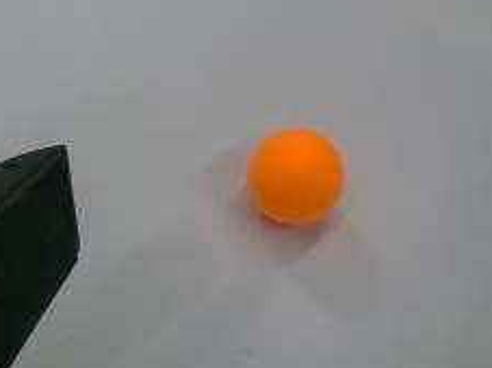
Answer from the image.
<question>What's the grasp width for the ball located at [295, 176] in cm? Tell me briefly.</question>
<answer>4 centimeters, roughly.</answer>
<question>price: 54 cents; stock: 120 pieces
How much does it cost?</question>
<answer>54 cents</answer>
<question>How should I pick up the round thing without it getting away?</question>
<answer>Grip it gently from both sides so it doesn't roll.</answer>
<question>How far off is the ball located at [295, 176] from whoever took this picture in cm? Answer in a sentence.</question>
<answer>The depth is 18 centimeters.</answer>
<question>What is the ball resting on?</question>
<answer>The ball is on a plain, pale gray surface.</answer>
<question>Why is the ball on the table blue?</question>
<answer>It's actually orange, not blue.</answer>
